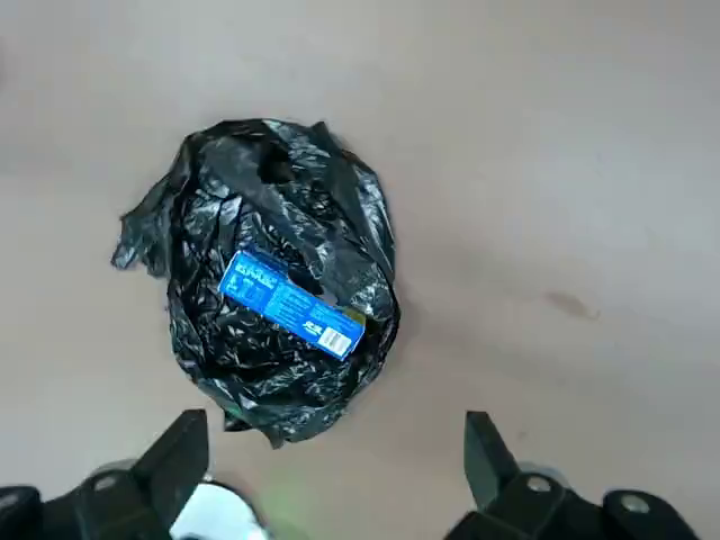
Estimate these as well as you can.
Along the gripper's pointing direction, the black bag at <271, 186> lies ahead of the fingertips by 300 millimeters.
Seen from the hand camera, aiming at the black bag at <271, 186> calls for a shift up.
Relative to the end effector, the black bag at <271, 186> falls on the left.
